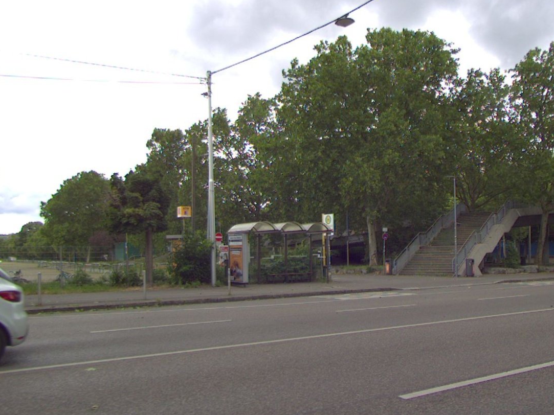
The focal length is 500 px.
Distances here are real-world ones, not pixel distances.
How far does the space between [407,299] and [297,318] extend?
5.34m

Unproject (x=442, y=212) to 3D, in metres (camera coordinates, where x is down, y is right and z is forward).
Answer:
(0.52, 15.91, 47.97)

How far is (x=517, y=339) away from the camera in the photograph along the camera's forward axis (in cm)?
777

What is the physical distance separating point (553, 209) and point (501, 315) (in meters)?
38.6

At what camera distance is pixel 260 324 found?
9652mm

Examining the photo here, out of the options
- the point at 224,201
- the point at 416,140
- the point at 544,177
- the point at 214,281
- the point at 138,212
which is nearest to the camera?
the point at 138,212

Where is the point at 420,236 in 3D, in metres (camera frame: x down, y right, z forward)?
(2.07, 10.62, 36.79)

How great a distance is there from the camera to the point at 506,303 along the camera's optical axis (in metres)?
12.9

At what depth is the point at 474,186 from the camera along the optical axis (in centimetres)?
6108

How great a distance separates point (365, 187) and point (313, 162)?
603cm

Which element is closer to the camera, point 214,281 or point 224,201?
point 214,281

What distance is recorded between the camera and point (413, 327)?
9092mm

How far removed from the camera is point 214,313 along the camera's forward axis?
37.3 feet

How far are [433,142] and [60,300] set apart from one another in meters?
27.9

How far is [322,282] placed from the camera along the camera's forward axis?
2139cm

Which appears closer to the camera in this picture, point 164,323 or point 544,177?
point 164,323

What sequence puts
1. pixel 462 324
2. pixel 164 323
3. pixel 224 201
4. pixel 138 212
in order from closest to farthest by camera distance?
1. pixel 462 324
2. pixel 164 323
3. pixel 138 212
4. pixel 224 201

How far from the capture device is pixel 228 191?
5199 cm

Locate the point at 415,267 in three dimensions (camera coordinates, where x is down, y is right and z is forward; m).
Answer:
(3.77, 9.08, 32.48)

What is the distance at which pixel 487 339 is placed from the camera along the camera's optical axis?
784 cm

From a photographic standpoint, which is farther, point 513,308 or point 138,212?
point 138,212

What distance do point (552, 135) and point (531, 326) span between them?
1408 inches

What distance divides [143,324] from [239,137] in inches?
1799
